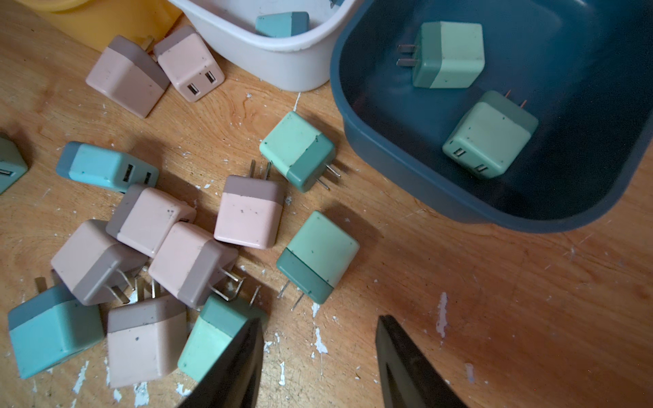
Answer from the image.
Question: alignment move for the white tub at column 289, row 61? Report lengths in millimetres.
Answer: Before approaching the white tub, the arm must first move 23 mm left and 96 mm up.

Question: alignment move for the mint green plug at column 493, row 132? Report lengths in millimetres.
Answer: Before approaching the mint green plug at column 493, row 132, the arm must first move 118 mm right and 56 mm up.

Question: alignment move for the dark blue bin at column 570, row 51? Report lengths in millimetres.
Answer: Before approaching the dark blue bin, the arm must first move 213 mm right and 105 mm up.

